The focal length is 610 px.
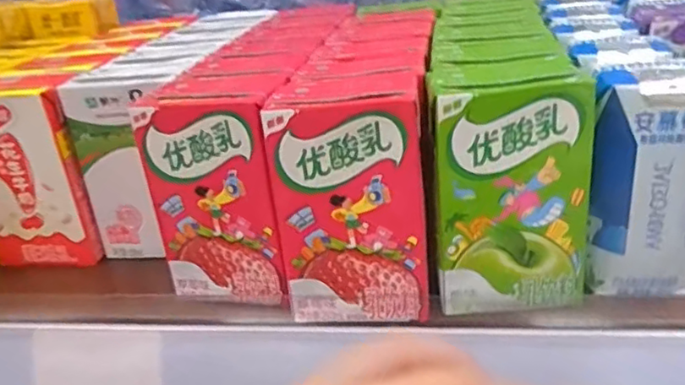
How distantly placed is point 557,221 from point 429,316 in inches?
2.82

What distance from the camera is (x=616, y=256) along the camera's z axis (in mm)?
275

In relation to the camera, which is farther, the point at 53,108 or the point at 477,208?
the point at 53,108

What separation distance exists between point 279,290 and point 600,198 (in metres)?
0.156

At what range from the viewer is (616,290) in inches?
10.99

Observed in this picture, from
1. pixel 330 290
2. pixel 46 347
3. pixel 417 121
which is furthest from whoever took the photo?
pixel 46 347

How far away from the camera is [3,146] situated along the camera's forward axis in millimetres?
339

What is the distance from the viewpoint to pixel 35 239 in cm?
36.6

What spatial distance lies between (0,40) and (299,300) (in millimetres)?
353

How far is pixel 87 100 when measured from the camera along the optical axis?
32.3 centimetres

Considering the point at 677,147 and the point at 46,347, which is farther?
the point at 46,347

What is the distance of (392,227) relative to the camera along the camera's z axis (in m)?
0.265

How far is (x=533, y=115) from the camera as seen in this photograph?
247 millimetres

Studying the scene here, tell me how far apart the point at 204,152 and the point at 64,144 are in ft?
0.350

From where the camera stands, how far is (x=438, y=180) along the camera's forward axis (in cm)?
25.8

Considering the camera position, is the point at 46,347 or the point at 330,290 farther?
the point at 46,347

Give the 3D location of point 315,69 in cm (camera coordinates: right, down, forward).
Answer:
(-1.3, -6.2, 30.9)

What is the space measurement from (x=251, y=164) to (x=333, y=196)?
0.041 meters

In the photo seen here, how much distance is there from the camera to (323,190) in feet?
0.865

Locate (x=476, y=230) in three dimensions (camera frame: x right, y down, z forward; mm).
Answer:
(59, 17, 268)

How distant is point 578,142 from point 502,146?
0.031 metres

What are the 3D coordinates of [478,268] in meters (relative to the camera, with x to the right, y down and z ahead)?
(0.061, 0.034, 0.274)

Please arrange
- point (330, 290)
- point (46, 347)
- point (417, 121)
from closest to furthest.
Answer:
1. point (417, 121)
2. point (330, 290)
3. point (46, 347)
